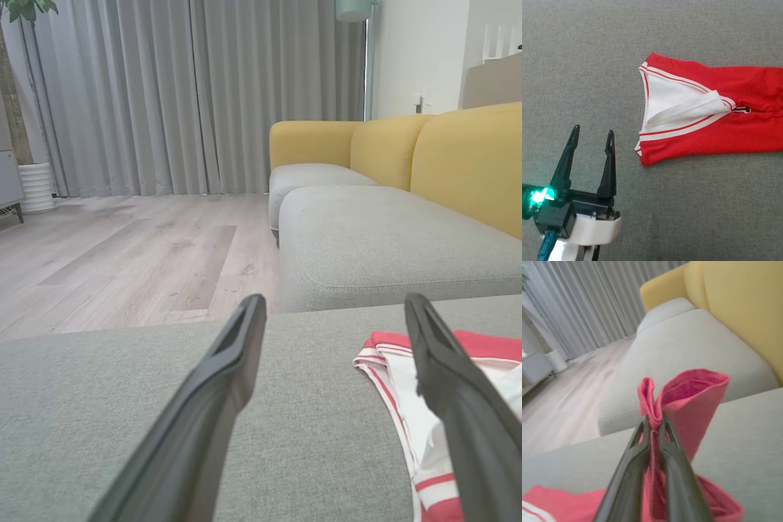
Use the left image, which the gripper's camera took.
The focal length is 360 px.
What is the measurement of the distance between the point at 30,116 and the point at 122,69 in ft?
2.864

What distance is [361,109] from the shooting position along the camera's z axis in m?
3.296

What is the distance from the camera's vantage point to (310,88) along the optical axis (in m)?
3.271

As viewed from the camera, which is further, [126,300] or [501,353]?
[126,300]

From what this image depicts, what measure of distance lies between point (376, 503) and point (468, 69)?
193.1cm

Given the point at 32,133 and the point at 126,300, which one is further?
the point at 32,133

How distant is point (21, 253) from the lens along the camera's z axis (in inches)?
79.60

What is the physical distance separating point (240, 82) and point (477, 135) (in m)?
2.729

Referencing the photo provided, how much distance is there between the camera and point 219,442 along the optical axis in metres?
0.070

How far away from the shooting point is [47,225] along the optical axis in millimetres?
2600

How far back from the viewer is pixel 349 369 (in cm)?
29.0

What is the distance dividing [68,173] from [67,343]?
365.7 centimetres

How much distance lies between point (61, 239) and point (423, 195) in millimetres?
1976

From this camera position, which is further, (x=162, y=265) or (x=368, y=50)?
(x=368, y=50)

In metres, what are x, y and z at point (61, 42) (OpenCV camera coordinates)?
(-1.638, -1.811, 3.285)

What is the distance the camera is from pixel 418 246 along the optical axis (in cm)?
65.1

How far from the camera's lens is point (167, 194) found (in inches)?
143.27

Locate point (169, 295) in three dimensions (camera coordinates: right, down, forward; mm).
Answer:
(-334, 130, 1406)

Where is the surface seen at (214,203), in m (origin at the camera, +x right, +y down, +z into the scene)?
(-0.376, -0.482, 3.122)

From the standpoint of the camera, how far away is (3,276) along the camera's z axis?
1.709m

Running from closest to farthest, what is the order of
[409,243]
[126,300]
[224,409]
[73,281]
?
[224,409] → [409,243] → [126,300] → [73,281]

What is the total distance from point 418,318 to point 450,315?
1.107 feet

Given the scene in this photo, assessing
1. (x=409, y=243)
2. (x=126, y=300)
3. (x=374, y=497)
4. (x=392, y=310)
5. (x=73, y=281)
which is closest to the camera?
(x=374, y=497)
